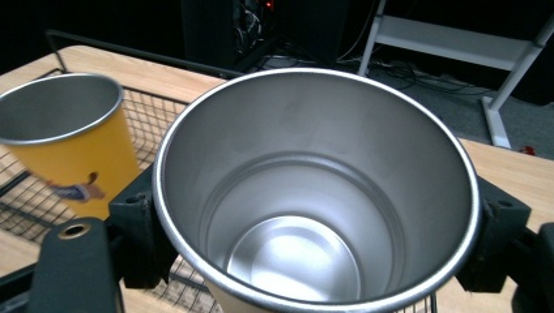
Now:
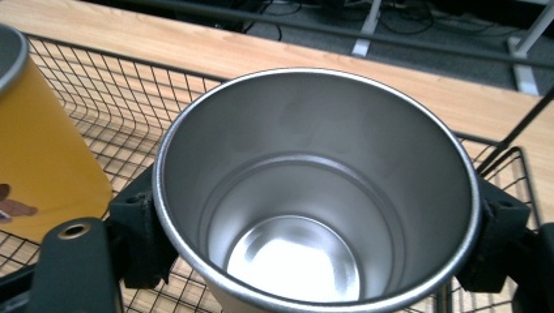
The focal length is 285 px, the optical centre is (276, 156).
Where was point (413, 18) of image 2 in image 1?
[398, 76]
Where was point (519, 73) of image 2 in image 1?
[493, 128]
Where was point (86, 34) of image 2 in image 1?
[125, 79]
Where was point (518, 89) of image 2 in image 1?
[492, 141]
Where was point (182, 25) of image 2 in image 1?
[200, 76]
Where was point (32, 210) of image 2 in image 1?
[101, 195]
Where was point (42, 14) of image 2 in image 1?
[90, 63]
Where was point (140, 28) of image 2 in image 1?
[167, 76]
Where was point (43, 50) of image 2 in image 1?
hidden
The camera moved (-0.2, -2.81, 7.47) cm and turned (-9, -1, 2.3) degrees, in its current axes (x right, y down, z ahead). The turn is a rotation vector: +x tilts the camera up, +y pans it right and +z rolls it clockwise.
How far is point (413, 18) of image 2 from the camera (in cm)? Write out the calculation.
In image 1: (398, 76)
Lens distortion: small
Without the rotation = (398, 76) rotated by (9, 1, -2.3) degrees = (407, 19)
Parallax in x = 407 - 413 = -6 px, too small to triangulate
Depth by eye: about 158.4 cm
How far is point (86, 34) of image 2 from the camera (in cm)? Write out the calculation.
In image 1: (125, 79)
Lens distortion: small
Without the rotation = (125, 79) rotated by (9, 1, -2.3) degrees = (119, 36)
Parallax in x = 119 - 86 = 33 px
Pixels from centre = 119 - 276 = -157 px
Depth = (focal length * move right - pixels from centre * move ahead) / parallax = (285 * (-0.2) - (-157) * 7.47) / 33 = (-57 - (-1172.79)) / 33 = 1115.79 / 33 = 33.8 cm
